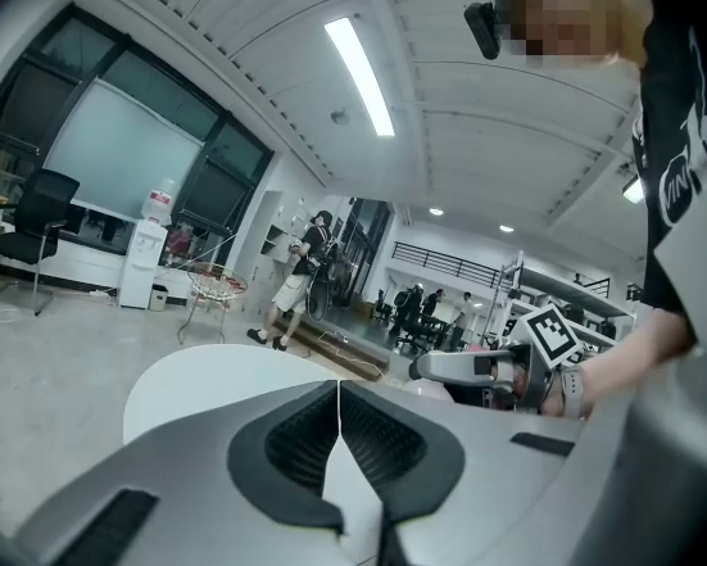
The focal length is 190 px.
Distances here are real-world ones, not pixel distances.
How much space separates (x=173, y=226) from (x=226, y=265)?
91.4cm

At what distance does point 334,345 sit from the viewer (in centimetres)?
258.6

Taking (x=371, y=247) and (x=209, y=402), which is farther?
(x=371, y=247)

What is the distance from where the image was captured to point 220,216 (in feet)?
7.664

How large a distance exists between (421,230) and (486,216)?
242.6cm

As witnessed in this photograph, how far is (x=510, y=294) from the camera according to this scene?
1.793 metres

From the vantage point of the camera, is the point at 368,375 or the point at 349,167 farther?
the point at 349,167

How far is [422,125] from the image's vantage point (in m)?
1.702

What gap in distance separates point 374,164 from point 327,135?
847 millimetres

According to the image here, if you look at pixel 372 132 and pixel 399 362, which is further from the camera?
pixel 399 362

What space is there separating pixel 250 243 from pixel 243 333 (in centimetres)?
119.4

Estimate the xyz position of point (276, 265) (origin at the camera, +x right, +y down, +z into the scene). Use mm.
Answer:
(-1095, -262, 2627)

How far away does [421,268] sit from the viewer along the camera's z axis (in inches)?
186.73

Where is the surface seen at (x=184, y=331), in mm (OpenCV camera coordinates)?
(-1581, 457, 1406)

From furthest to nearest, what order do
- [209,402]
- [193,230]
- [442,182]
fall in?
1. [442,182]
2. [193,230]
3. [209,402]

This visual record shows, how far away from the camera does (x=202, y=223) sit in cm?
210.6

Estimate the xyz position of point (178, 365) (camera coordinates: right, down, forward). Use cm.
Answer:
(-31.6, 15.1, 25.8)

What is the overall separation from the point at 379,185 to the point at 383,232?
1.977m

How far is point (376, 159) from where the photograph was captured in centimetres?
269.4

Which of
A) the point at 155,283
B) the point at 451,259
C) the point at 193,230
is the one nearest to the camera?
the point at 155,283

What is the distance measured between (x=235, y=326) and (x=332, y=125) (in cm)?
292.9

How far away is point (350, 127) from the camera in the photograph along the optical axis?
2.172 metres

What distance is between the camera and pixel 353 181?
3.392 meters
